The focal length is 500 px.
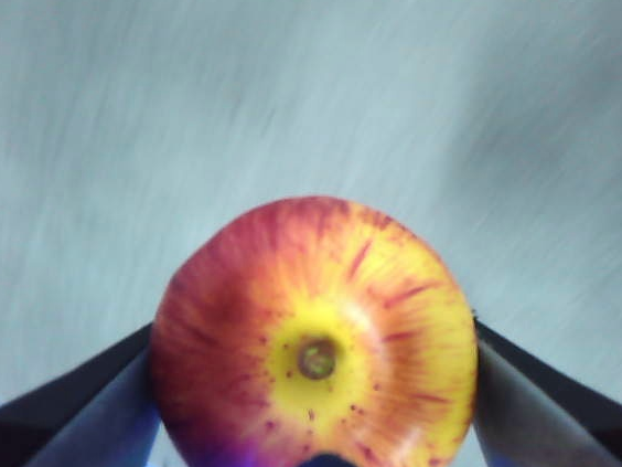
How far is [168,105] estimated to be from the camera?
342 mm

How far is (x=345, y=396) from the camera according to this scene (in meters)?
0.091

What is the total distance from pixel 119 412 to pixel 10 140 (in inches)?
13.27

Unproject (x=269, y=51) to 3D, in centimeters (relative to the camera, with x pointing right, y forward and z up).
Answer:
(-2.7, 33.0, 12.1)

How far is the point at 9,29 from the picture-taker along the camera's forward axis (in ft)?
1.202

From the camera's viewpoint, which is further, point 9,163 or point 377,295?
point 9,163

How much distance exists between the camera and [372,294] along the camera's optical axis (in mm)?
93

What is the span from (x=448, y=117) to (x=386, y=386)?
0.815 ft

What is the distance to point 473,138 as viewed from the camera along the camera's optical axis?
1.001 ft

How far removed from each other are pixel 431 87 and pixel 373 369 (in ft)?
0.839

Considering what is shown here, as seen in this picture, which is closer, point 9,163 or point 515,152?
point 515,152

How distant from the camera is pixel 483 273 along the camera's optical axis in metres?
0.301

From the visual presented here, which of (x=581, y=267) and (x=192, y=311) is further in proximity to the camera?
(x=581, y=267)

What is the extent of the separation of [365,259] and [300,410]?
0.030 metres

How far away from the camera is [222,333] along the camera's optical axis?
93 millimetres

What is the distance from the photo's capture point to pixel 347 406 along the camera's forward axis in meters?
0.091

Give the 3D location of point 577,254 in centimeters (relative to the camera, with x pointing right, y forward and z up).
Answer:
(15.7, 29.2, -1.2)
